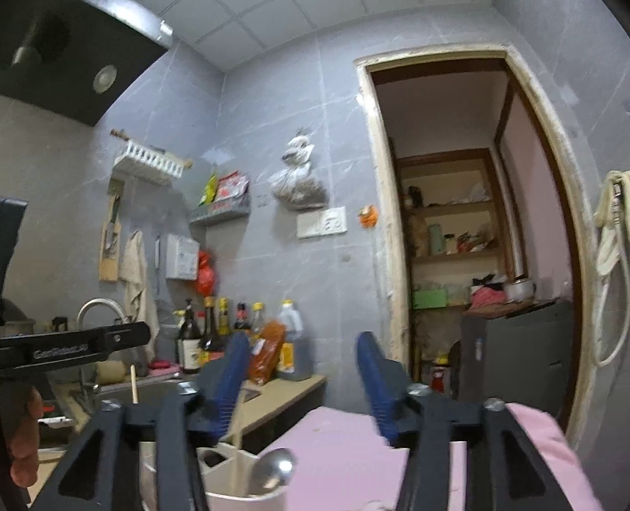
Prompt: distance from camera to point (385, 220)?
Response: Approximately 82.5 centimeters.

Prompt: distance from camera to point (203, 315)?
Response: Approximately 94.7 centimeters.

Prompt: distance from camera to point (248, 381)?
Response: Approximately 74.1 centimeters.

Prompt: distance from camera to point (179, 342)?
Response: Approximately 80.6 centimeters.

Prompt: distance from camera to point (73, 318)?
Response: Approximately 53.0 centimeters.

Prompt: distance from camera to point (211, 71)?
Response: Approximately 118.5 centimeters.

